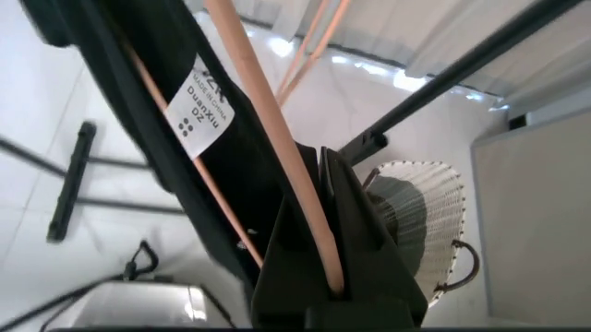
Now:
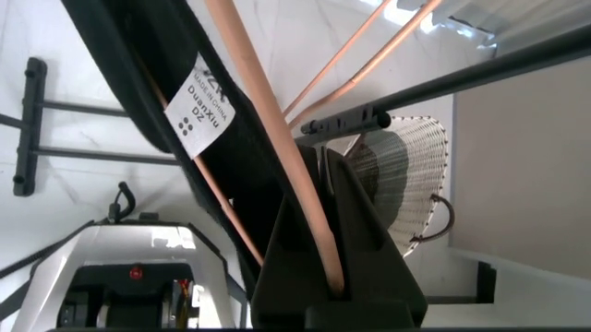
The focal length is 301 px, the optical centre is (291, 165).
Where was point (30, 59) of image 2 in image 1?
[84, 123]
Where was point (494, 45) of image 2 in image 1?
[505, 107]
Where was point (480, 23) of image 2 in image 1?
[487, 88]
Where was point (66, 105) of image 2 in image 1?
[107, 161]
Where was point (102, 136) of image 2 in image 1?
[133, 188]
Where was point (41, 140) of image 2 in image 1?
[80, 191]
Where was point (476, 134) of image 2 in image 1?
[499, 190]
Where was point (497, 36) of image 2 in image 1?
[506, 98]
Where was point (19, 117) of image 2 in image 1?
[66, 171]
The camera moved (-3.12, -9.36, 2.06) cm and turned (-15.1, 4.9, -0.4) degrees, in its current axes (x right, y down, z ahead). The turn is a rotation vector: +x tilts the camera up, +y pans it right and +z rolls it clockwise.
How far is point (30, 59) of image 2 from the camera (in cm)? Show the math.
Match in image 1: (84, 123)
Lens distortion: small
Corrected for the turn = (84, 123) rotated by (15.1, -4.9, 0.4) degrees = (25, 29)
Parallax in y = 29 - 59 = -30 px
Pixels from centre = 29 - 165 = -136 px
Depth = (focal length · move down - pixels from centre · move ahead) / parallax = (301 · (-9.36) - (-136) · 2.06) / (-30) = (-2817.36 - (-280.16)) / (-30) = -2537.2 / (-30) = 84.6 cm
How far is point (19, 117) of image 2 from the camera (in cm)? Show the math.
Match in image 1: (66, 171)
Lens distortion: small
Corrected for the turn = (66, 171) rotated by (15.1, -4.9, 0.4) degrees = (15, 86)
Parallax in y = 86 - 117 = -31 px
Pixels from centre = 86 - 165 = -79 px
Depth = (focal length · move down - pixels from centre · move ahead) / parallax = (301 · (-9.36) - (-79) · 2.06) / (-31) = (-2817.36 - (-162.74)) / (-31) = -2654.62 / (-31) = 85.6 cm
